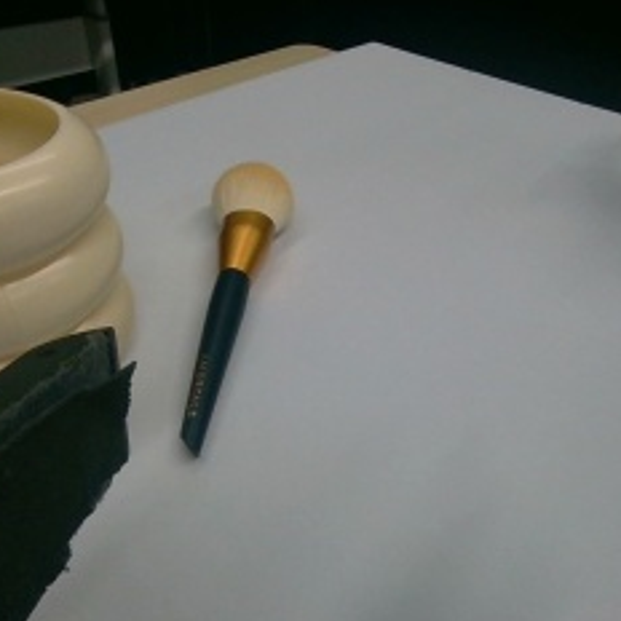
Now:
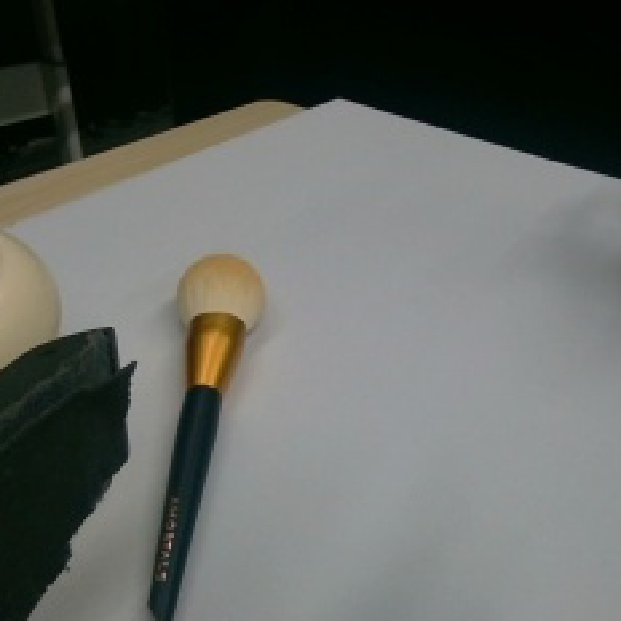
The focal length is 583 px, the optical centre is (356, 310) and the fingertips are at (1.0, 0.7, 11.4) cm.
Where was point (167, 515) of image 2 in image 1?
[198, 367]
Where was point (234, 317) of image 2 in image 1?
[264, 215]
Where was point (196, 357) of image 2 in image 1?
[229, 246]
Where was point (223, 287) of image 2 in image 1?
[255, 189]
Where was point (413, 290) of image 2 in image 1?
[436, 210]
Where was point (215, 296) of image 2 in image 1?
[247, 196]
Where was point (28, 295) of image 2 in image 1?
[82, 160]
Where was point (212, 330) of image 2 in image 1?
[244, 224]
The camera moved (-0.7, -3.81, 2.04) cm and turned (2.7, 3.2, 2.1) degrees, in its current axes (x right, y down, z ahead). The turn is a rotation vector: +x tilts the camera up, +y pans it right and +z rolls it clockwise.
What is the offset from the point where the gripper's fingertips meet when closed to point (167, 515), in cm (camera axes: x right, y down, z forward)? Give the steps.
Same point in image 1: (198, 367)
Lens distortion: small
Corrected for the turn = (198, 367) rotated by (-2.7, -3.2, -2.1) degrees = (164, 403)
Disparity in y = 403 - 515 = -112 px
Pixels from centre = 403 - 310 = 93 px
Depth = (focal length * move down - pixels from centre * move ahead) / disparity = (583 * (-3.81) - 93 * 2.04) / (-112) = (-2221.23 - 189.72) / (-112) = -2410.95 / (-112) = 21.5 cm
Right of the camera = (x - centre x) * depth / focal length = (167 - 356) * 21.5 / 583 = -7.0 cm
Down from the camera = (y - centre y) * depth / focal length = (515 - 310) * 21.5 / 583 = 7.6 cm
Offset = (right, down, depth) - fingertips = (-7.0, 7.6, 21.5) - (1.0, 0.7, 11.4) = (-8.0, 6.9, 10.1) cm
Between the fingers? no
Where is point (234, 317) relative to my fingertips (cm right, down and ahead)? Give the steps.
Same point in image 1: (264, 215)
Lens distortion: small
Corrected for the turn = (264, 215) rotated by (-2.7, -3.2, -2.1) degrees = (228, 246)
Disparity in y = 246 - 317 = -71 px
Pixels from centre = 246 - 310 = -64 px
Depth = (focal length * move down - pixels from centre * move ahead) / disparity = (583 * (-3.81) - (-64) * 2.04) / (-71) = (-2221.23 - (-130.56)) / (-71) = -2090.67 / (-71) = 29.4 cm
Right of the camera = (x - centre x) * depth / focal length = (234 - 356) * 29.4 / 583 = -6.2 cm
Down from the camera = (y - centre y) * depth / focal length = (317 - 310) * 29.4 / 583 = 0.4 cm
Offset = (right, down, depth) - fingertips = (-6.2, 0.4, 29.4) - (1.0, 0.7, 11.4) = (-7.2, -0.3, 18.0) cm
Between the fingers? no
